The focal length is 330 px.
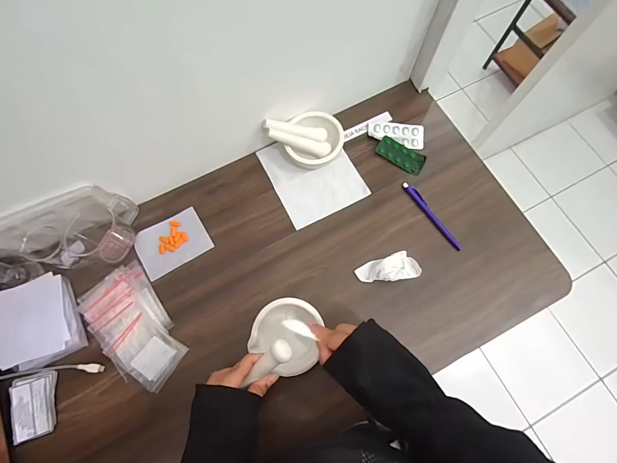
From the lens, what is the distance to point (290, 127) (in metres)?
0.537

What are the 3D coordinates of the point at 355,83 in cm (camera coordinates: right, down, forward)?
(8.1, -25.6, 57.9)

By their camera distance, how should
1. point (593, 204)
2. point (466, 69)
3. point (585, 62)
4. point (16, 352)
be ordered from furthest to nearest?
point (466, 69) → point (593, 204) → point (585, 62) → point (16, 352)

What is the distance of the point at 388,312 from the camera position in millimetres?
500

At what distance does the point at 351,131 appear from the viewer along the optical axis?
60.2 cm

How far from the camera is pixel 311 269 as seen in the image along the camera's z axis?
528 mm

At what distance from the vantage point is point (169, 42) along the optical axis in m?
0.590

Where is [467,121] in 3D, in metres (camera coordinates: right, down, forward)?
(0.705, -0.484, 1.477)

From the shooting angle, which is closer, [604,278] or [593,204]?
[604,278]

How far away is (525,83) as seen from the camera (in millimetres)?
963

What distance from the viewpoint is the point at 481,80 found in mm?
1595

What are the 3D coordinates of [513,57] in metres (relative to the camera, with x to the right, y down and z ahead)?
(0.869, -0.734, 1.415)

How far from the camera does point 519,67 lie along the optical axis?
4.598 ft

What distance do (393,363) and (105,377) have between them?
16.13 inches

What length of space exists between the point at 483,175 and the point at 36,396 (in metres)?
0.749

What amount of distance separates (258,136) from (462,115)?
1.246 metres

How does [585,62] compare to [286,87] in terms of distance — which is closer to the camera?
[286,87]

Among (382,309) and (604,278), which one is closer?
(382,309)

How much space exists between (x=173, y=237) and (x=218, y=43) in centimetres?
34.8

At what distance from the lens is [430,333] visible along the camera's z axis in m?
0.489

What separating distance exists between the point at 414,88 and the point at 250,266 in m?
0.443

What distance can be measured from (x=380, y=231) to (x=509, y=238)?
0.202 m

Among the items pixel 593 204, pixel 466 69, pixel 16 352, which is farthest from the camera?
pixel 466 69
